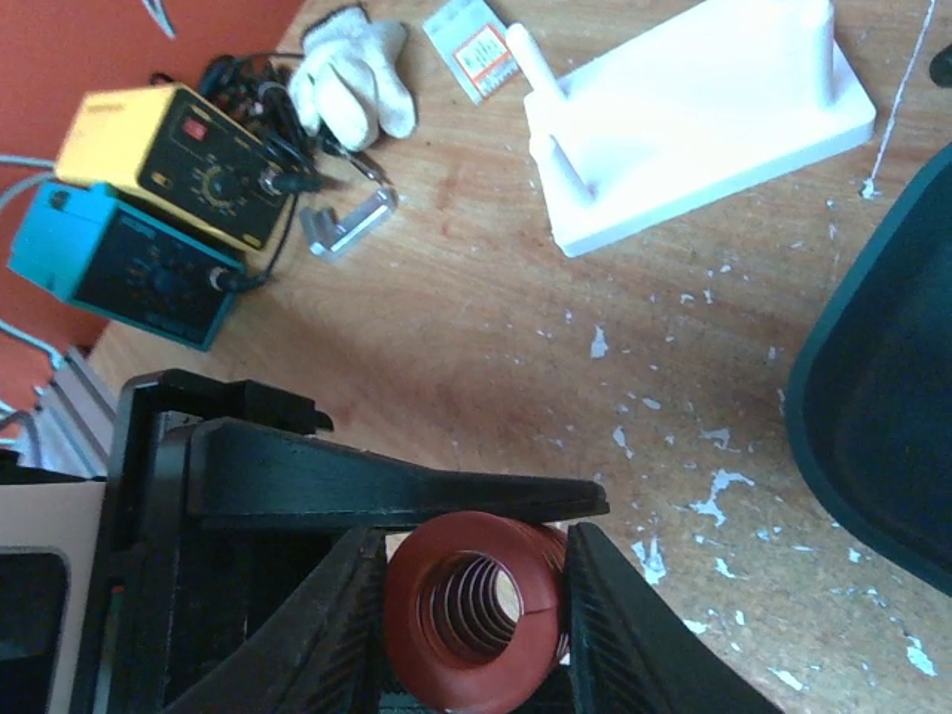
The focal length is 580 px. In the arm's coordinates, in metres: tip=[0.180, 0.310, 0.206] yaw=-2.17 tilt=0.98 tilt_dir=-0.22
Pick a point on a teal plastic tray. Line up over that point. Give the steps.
Teal plastic tray: pixel (870, 378)
Spot straight below the gripper: (476, 553)
Error right in the image ~ 0.082 m
Error up in the image ~ 0.077 m
Image right, in the arm's axes = (cos(yaw), sin(yaw)) = (cos(-2.17), sin(-2.17)) = (-0.564, -0.826)
Image up, in the arm's axes = (-sin(yaw), cos(yaw)) = (0.826, -0.564)
Move = error right * image right + error up * image up = 0.082 * (-0.564, -0.826) + 0.077 * (0.826, -0.564) = (0.017, -0.111) m
Target = tip + move = (0.180, 0.310) + (0.017, -0.111) = (0.197, 0.199) m
Distance to move = sqrt(0.017**2 + (-0.111)**2) = 0.112 m
Already lined up (within 0.02 m)? 0.112 >= 0.02, so no
